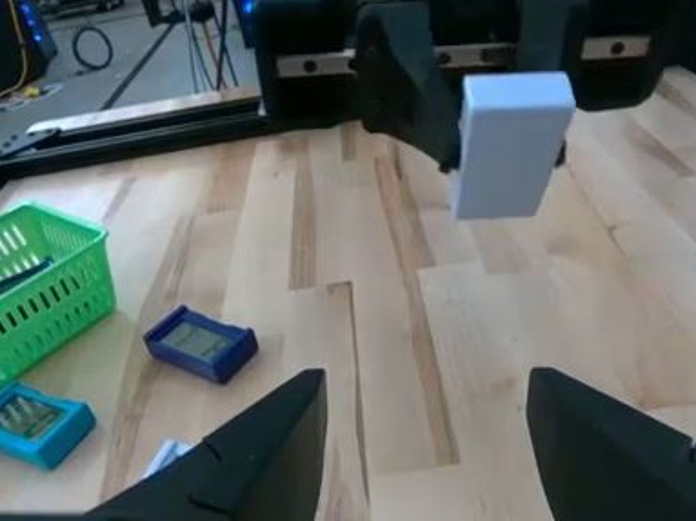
Roughly how much farther back than the surface at <586, 206> is the surface at <188, 151>, in meters?
0.211 m
Depth to the surface at <656, 367>, please. Use meters.
0.287 m
How far is the surface at <46, 436> beyond the surface at <649, 51> as seen from the camera, in meters?
0.045 m
depth from camera for the surface at <39, 86>
Use meters.
3.953 m
How far is the surface at <337, 333> from me, looking through this camera, in meters?
0.355 m
